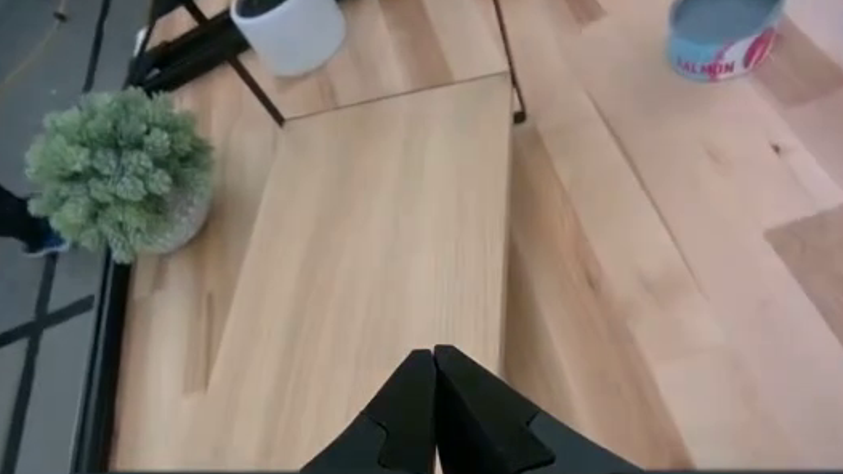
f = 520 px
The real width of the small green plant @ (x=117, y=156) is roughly 134mm.
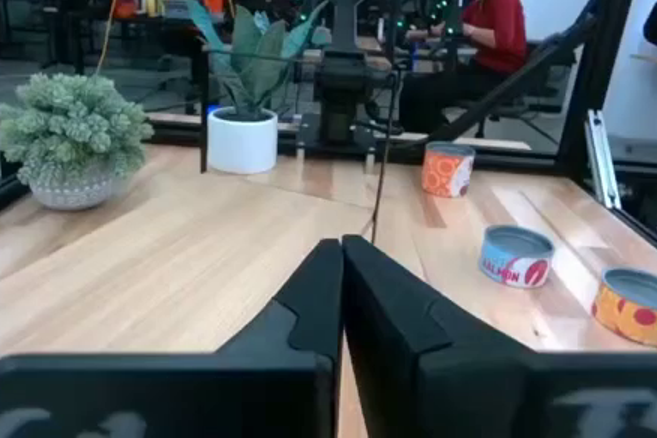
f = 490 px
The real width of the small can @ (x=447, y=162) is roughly 61mm.
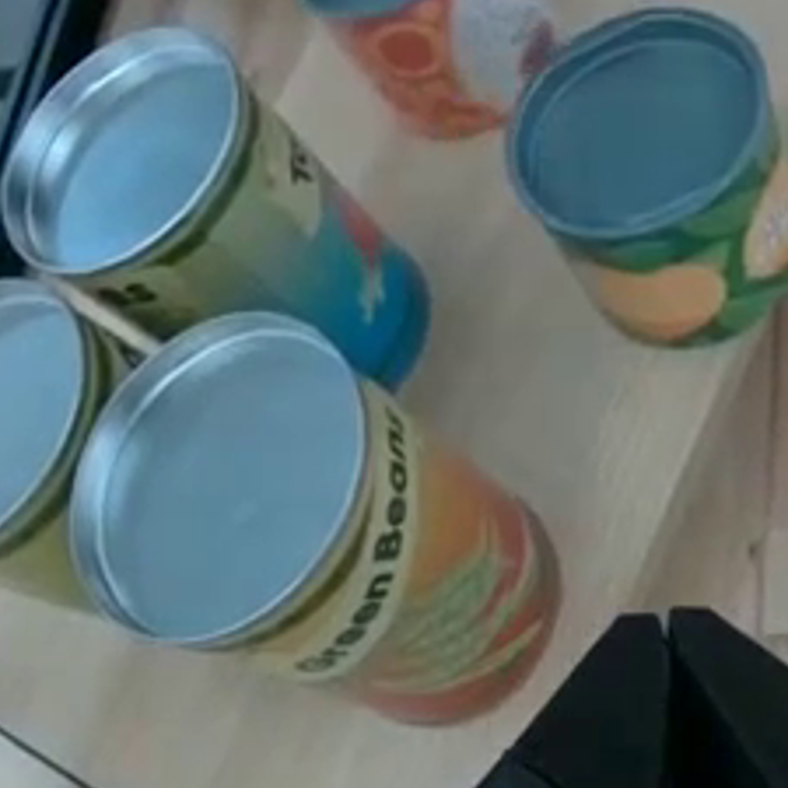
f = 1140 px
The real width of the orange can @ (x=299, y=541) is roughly 59mm.
